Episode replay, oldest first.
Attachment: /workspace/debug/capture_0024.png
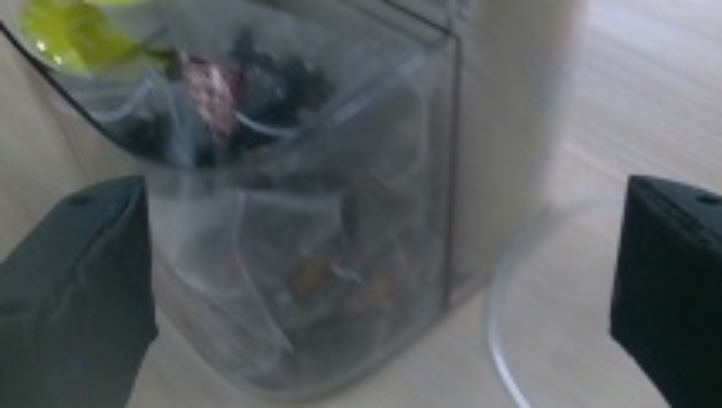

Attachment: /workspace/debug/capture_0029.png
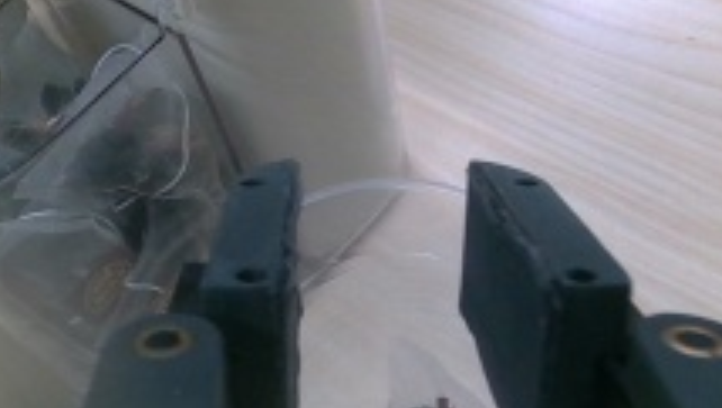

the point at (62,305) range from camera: 18.5 cm
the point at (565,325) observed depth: 7.8 cm
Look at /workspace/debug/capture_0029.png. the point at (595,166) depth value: 26.4 cm
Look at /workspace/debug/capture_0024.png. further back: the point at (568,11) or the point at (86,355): the point at (568,11)
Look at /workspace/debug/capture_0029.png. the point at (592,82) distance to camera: 29.0 cm
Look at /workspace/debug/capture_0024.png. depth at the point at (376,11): 19.4 cm
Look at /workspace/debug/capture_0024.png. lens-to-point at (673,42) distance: 36.1 cm
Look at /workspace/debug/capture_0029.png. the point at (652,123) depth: 27.2 cm
